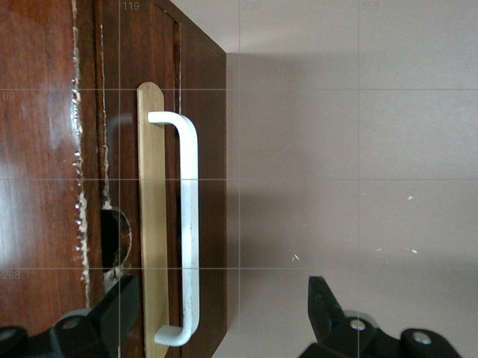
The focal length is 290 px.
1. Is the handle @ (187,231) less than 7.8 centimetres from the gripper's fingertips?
Yes.
